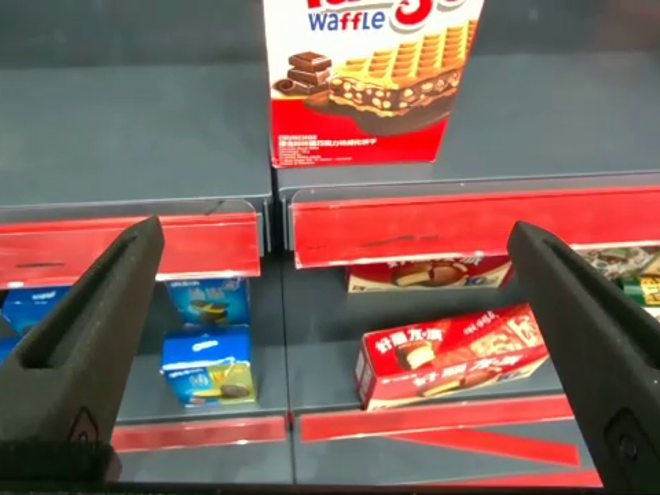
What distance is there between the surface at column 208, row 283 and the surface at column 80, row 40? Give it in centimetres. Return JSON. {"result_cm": 30.1}
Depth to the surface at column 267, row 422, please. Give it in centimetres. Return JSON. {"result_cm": 56.9}
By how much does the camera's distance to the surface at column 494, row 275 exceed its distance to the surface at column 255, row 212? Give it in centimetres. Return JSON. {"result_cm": 43.7}
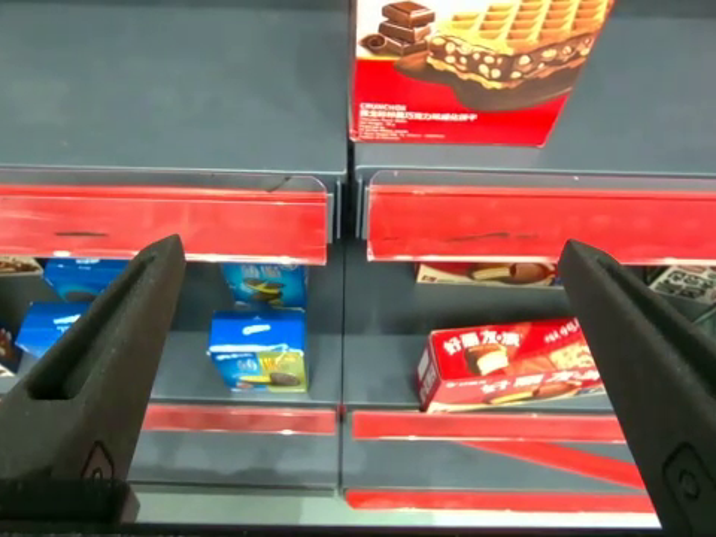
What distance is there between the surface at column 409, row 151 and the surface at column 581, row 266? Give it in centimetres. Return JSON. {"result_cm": 13.7}
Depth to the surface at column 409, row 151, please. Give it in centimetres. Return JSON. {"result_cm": 23.8}
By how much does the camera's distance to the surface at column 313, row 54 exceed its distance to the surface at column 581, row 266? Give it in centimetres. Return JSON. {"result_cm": 16.2}
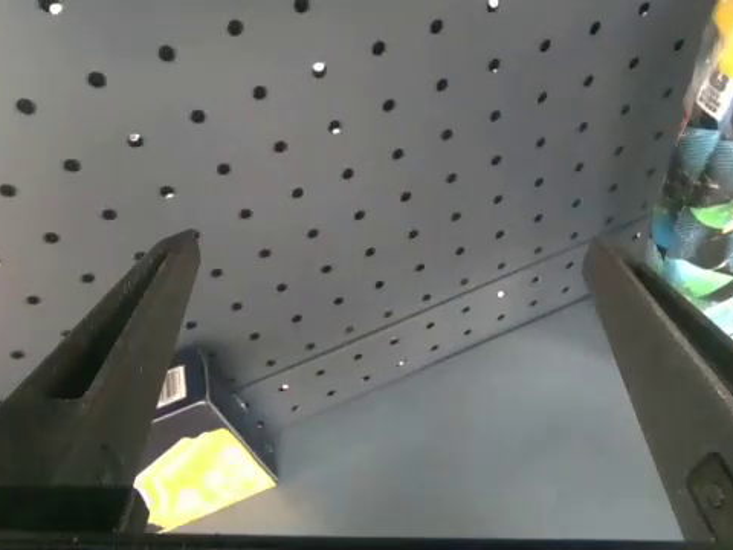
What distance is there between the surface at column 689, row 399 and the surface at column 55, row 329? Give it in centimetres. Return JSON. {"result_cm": 22.8}
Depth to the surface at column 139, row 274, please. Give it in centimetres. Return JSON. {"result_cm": 10.1}
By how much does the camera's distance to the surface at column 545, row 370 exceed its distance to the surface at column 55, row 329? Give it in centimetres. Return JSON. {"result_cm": 11.5}
